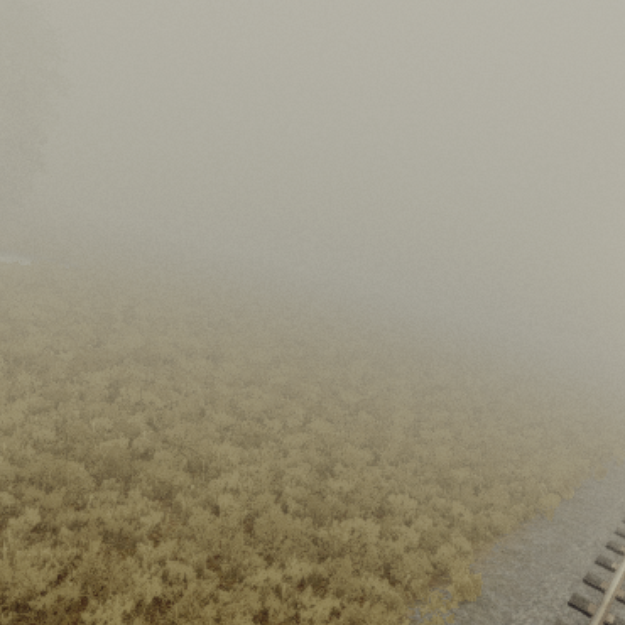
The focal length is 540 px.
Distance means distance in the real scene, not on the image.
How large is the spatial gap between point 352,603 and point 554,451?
11.8m

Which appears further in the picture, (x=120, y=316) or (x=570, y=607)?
(x=120, y=316)

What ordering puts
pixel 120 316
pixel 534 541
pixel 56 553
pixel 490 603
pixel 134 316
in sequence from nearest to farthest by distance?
pixel 56 553, pixel 490 603, pixel 534 541, pixel 120 316, pixel 134 316

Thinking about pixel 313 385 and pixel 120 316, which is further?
pixel 120 316

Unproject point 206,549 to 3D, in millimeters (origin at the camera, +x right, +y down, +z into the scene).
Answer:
(-1500, 3482, 7895)

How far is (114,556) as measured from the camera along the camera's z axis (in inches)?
307

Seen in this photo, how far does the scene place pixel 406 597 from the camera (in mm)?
7908

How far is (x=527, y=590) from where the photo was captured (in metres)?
8.42

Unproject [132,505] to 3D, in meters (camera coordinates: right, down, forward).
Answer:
(-2.83, 3.14, 8.90)

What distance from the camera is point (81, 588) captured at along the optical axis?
279 inches

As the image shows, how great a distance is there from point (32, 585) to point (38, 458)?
11.8 feet

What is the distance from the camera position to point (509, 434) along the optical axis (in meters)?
18.8

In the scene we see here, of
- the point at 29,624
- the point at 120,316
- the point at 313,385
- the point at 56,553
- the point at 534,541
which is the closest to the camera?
the point at 29,624

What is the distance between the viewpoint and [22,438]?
10212 millimetres

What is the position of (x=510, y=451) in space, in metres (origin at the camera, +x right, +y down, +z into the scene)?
(6.55, 4.62, 16.84)

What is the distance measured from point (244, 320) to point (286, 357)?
6.74m

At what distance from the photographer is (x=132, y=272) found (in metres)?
34.4

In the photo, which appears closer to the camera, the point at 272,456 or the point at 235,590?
the point at 235,590
